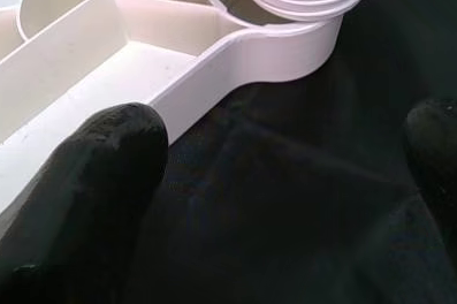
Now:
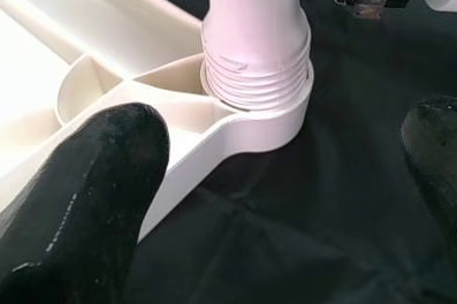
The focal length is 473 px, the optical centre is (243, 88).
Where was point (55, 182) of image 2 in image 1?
on the gripper
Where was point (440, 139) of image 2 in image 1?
on the gripper
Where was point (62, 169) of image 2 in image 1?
on the gripper
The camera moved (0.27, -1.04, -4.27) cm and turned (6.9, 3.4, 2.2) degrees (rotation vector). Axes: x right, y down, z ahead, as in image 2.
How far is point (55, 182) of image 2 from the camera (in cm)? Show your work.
Match in image 1: it moves with the camera, so can't triangulate
Estimated depth ≈ 6.7 cm
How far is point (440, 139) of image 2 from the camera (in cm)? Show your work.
Match in image 1: it moves with the camera, so can't triangulate
Estimated depth ≈ 8.5 cm
